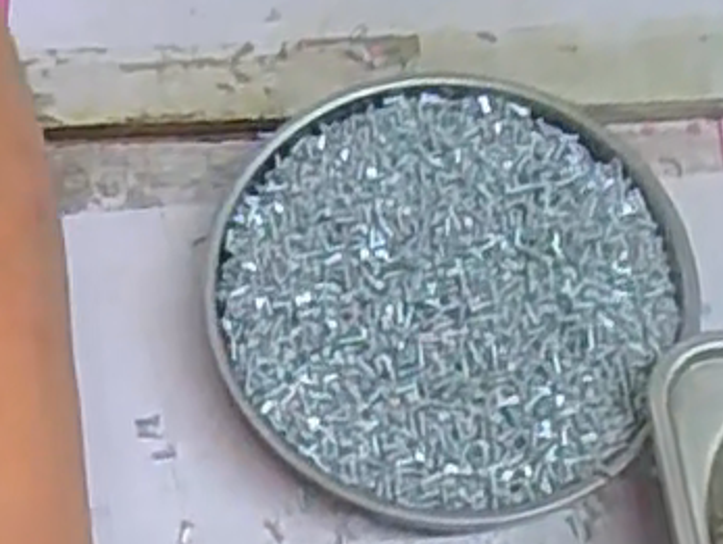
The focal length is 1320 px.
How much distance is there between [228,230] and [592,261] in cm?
10.4

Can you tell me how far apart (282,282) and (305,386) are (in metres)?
0.03

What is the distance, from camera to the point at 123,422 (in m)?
0.37

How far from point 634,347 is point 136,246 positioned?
151mm

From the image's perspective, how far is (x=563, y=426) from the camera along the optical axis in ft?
1.16

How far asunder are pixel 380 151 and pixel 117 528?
0.13m

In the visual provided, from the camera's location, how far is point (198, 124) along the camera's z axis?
0.41m

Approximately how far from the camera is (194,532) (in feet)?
1.18

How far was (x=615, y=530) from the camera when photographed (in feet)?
1.19

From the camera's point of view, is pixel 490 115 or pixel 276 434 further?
pixel 490 115

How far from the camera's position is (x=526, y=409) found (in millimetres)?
358

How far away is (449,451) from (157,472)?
0.267 feet

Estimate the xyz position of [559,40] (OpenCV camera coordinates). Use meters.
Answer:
(0.064, -0.075, 0.423)

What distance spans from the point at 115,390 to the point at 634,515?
148 millimetres

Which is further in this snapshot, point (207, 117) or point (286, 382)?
point (207, 117)

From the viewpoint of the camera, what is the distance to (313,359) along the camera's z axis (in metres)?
0.36

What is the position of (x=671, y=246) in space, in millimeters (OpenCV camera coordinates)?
(89, -7, 380)

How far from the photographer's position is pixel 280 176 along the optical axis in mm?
384

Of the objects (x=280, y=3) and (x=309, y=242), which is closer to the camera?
(x=309, y=242)

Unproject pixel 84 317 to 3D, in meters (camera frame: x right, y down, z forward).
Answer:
(-0.081, 0.013, 0.389)

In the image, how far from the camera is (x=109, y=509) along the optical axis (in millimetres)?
364
